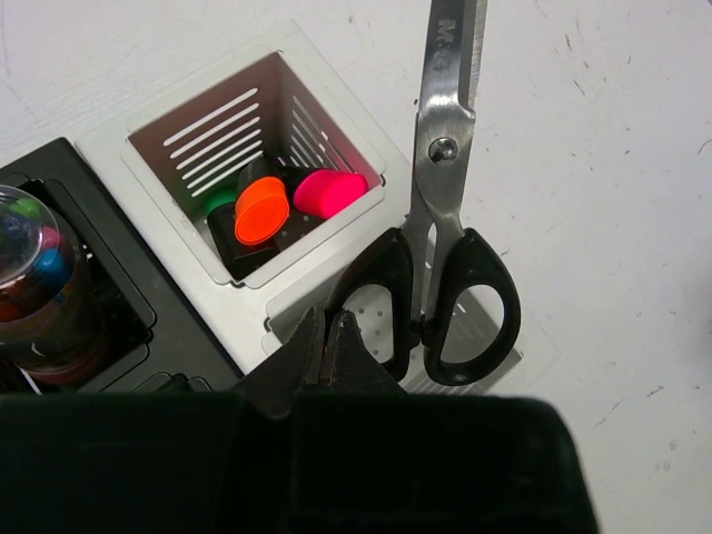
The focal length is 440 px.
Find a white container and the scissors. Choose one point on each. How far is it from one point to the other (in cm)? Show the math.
White container: pixel (275, 99), depth ≈ 22.1 cm
Scissors: pixel (392, 261), depth ≈ 13.0 cm
Difference across the image ≈ 9.8 cm
Depth difference = 22.1 - 13.0 = 9.1 cm
Distance = √(difference across the image² + depth difference²) = √(9.8² + 9.1²) = 13.4 cm
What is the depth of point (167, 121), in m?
0.183
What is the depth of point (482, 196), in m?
0.337
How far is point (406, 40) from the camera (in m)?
0.354
